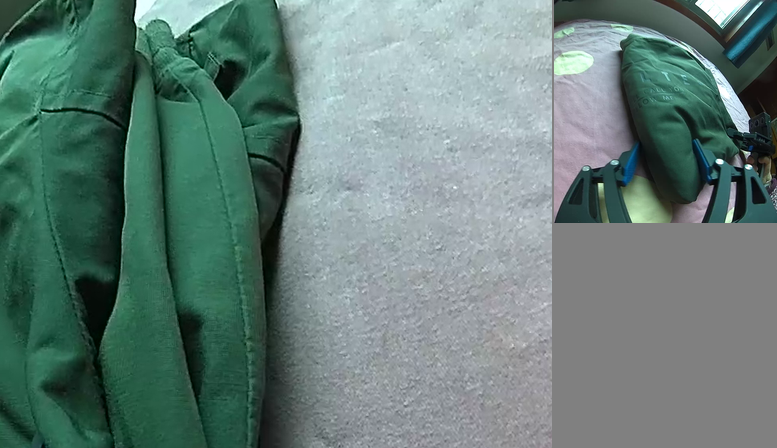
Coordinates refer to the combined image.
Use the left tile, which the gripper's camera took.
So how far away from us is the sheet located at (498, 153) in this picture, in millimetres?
Approx. 116 millimetres.
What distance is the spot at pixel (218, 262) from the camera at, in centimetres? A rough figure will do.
Approx. 12 centimetres.
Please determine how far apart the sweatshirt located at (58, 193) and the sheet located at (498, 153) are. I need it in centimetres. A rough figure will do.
Approx. 11 centimetres.
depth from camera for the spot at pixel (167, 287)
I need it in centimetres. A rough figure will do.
Approx. 11 centimetres.
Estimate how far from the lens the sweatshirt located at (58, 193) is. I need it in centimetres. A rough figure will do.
Approx. 12 centimetres.
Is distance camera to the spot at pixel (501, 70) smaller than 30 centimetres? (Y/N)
Y.
